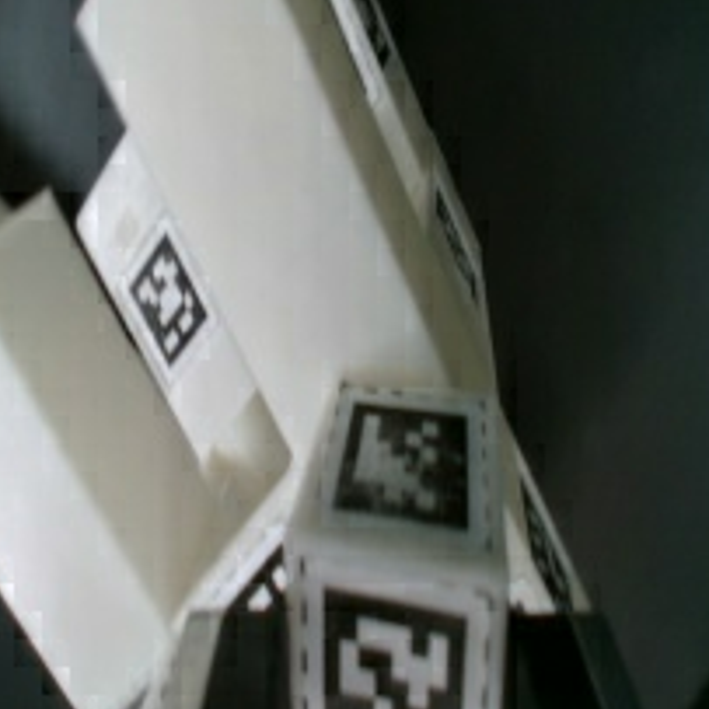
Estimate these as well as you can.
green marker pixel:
not visible
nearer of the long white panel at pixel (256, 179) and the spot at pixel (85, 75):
the long white panel at pixel (256, 179)
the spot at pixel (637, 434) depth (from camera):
20.6 cm
